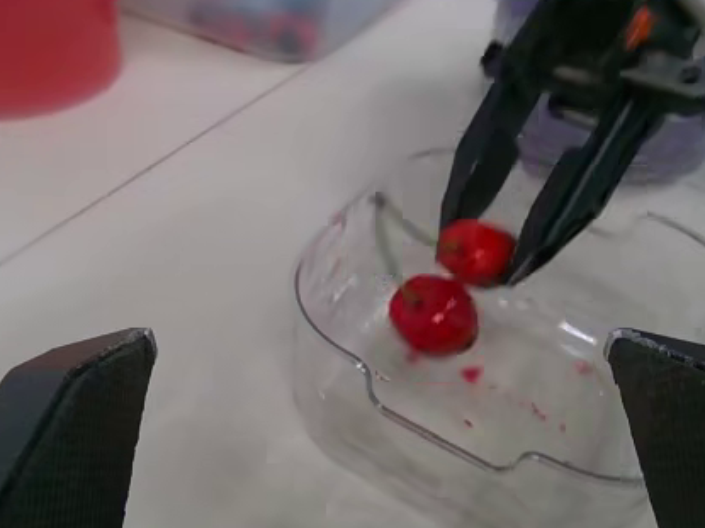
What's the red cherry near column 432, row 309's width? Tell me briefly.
The true width of the red cherry near column 432, row 309 is 2.9 centimetres.
